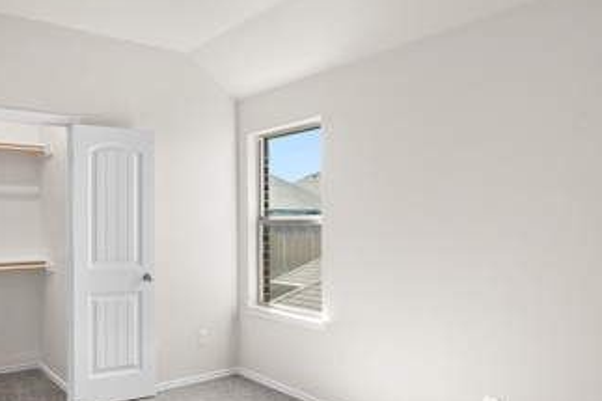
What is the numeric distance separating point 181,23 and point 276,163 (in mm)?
1333

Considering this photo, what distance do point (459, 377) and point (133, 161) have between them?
2.54 m

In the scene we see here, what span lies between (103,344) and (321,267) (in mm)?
1622

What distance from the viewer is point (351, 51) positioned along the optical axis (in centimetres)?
364

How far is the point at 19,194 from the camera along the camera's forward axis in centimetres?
464

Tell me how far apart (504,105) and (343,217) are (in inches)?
48.9

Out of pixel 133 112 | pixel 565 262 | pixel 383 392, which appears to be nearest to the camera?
pixel 565 262

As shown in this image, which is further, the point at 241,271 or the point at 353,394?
the point at 241,271

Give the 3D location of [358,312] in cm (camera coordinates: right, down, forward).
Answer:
(35, 72, 366)

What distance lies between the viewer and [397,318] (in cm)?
342

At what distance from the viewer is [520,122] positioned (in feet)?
9.47

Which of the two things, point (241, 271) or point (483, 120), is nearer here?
point (483, 120)

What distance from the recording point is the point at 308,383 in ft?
13.0

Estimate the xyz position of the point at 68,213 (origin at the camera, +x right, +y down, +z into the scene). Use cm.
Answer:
(-162, 9, 372)

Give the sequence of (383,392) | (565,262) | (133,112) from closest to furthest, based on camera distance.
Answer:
(565,262), (383,392), (133,112)

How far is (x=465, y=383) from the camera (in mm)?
3064

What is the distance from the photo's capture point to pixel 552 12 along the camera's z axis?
2.79 meters

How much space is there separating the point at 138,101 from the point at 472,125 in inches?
93.2

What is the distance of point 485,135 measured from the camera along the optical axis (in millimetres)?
3021

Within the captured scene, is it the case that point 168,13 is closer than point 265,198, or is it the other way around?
point 168,13

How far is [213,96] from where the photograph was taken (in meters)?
4.54

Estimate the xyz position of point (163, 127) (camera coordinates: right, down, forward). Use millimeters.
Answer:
(-1072, -552, 4228)

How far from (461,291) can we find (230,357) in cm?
222
